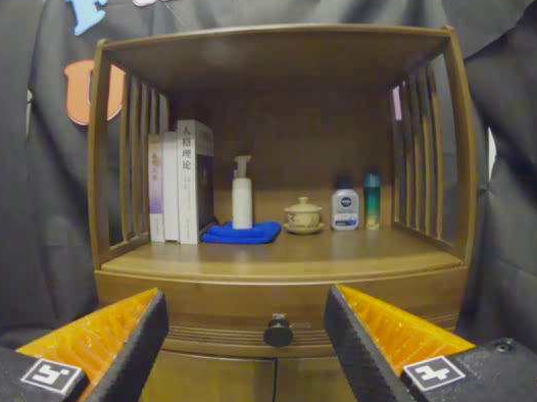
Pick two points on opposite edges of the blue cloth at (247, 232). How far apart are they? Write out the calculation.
Physical size ≈ 14.4 cm
Edges: (204, 232), (278, 232)
Size in pixels = 278 - 204 = 74 px
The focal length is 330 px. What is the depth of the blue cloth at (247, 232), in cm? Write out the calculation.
Depth = focal length * physical size / size in pixels = 330 * 14.4 / 74 = 64.2 cm
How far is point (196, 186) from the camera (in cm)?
61.6
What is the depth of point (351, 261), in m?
0.467
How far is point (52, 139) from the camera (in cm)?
110.9
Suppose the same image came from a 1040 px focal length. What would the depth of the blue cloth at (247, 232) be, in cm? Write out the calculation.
Depth = focal length * physical size / size in pixels = 1040 * 14.4 / 74 = 202.4 cm
